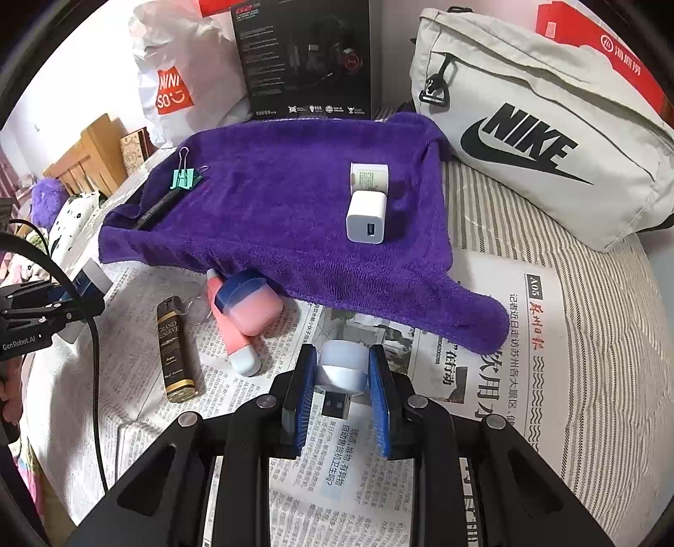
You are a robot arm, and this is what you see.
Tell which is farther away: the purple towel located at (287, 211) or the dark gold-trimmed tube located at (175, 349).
purple towel
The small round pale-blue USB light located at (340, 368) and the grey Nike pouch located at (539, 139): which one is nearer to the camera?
small round pale-blue USB light
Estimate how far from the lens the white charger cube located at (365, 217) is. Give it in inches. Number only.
6.6
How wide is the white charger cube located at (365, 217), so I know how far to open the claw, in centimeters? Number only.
2.5
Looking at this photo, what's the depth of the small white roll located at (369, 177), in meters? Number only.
0.196
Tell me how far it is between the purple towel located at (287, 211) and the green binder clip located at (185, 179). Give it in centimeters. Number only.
15.7
